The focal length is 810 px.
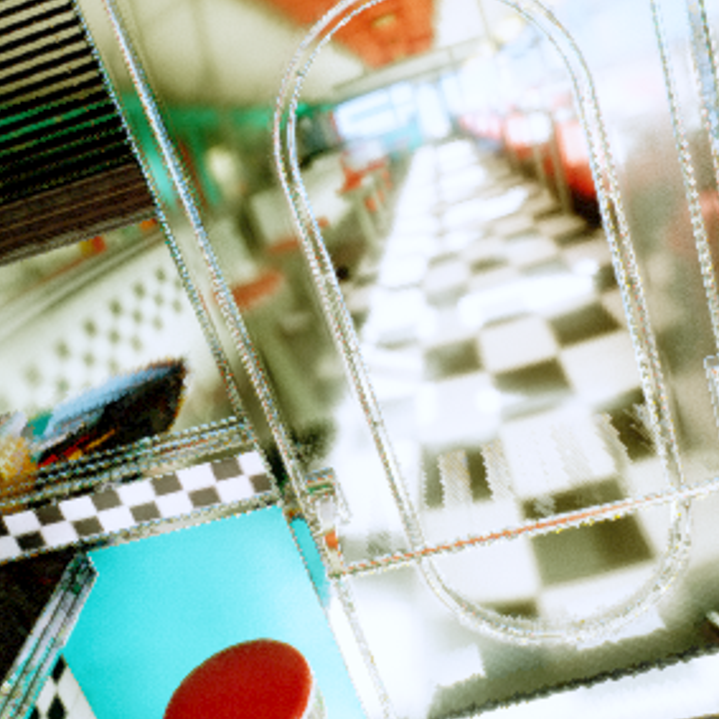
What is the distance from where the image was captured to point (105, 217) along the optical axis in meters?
1.74

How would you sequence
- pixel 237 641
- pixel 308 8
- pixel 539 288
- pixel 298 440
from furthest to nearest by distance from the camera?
1. pixel 237 641
2. pixel 298 440
3. pixel 539 288
4. pixel 308 8

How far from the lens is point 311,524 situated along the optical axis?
2074 mm

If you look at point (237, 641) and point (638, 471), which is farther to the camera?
point (237, 641)

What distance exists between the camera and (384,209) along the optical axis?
179 cm

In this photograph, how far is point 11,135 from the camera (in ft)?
5.81

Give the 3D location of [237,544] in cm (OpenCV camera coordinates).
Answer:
(-32, 47, 218)

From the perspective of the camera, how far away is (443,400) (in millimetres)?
1988

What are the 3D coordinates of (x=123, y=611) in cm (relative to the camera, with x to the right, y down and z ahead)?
(-65, 68, 228)

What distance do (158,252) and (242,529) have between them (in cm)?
76

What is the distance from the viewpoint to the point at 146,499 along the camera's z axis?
6.96 feet

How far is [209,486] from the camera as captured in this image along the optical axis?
2099mm

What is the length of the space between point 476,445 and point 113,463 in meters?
0.92

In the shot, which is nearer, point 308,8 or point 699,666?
point 308,8

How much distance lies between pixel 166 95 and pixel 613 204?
3.22 ft

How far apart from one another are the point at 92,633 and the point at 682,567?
1577mm

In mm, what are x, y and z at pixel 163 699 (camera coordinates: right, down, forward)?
(-564, 956, 2415)

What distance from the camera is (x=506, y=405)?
6.52 feet

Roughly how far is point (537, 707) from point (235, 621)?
85cm

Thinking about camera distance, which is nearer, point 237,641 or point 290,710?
point 290,710

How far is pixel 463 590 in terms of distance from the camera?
2223mm

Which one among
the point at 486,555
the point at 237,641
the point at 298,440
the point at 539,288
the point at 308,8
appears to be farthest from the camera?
the point at 237,641

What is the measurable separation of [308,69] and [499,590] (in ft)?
4.63
